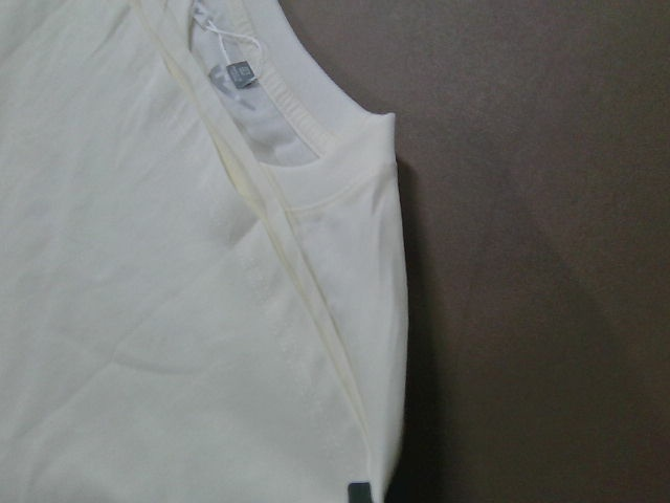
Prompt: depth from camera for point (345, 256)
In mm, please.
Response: 213

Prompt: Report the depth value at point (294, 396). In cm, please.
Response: 21.3

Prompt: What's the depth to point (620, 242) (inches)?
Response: 6.9

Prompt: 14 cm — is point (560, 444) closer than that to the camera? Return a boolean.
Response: false

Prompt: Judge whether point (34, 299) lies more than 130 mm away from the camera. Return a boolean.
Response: true

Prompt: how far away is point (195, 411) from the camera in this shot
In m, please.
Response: 0.230

